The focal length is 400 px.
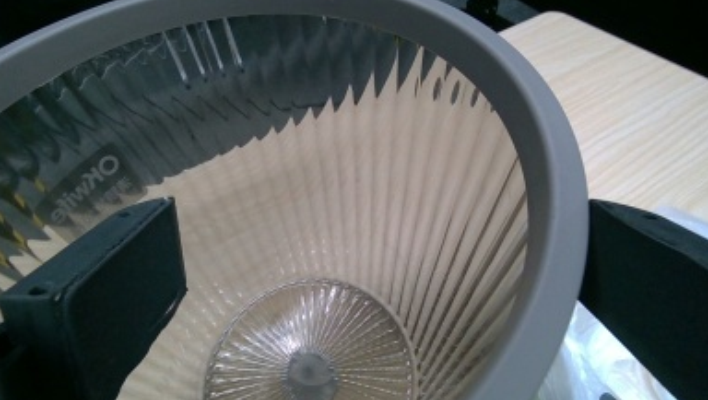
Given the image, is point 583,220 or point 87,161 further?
point 87,161

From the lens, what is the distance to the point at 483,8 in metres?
1.594

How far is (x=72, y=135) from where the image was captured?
177 mm

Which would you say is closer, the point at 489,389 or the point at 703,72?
the point at 489,389

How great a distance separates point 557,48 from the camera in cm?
56.8

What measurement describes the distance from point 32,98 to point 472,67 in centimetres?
17.6

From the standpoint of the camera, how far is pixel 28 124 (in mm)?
163

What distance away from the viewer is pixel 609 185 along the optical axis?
415 millimetres

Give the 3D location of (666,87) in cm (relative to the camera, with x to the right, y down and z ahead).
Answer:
(38.8, -14.0, 50.4)

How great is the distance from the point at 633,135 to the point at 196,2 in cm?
47.7

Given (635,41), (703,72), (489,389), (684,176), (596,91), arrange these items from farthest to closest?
1. (635,41)
2. (703,72)
3. (596,91)
4. (684,176)
5. (489,389)

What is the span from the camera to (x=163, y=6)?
173mm

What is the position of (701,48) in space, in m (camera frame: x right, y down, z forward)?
(0.939, -0.410, 1.100)

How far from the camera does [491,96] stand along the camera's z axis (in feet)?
0.401

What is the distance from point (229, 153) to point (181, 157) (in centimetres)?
2.5

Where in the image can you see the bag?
(598, 378)

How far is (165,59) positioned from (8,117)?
67 millimetres

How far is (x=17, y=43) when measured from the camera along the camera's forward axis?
6.18 inches
